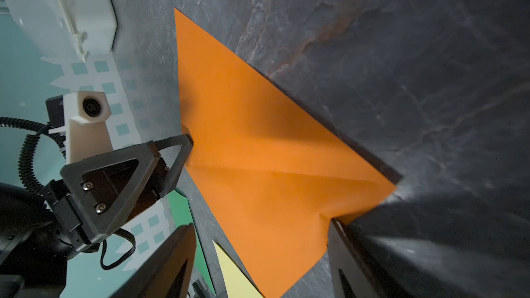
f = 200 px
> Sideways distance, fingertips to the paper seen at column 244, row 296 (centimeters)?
From here, 1.8 cm left.
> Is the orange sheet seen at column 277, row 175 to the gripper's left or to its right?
Hmm, right.
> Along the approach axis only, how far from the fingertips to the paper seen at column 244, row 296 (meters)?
Close to 0.064 m.
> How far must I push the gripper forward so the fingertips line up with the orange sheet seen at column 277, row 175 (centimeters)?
3.4 cm or so.
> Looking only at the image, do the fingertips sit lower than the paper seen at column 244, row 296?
No.
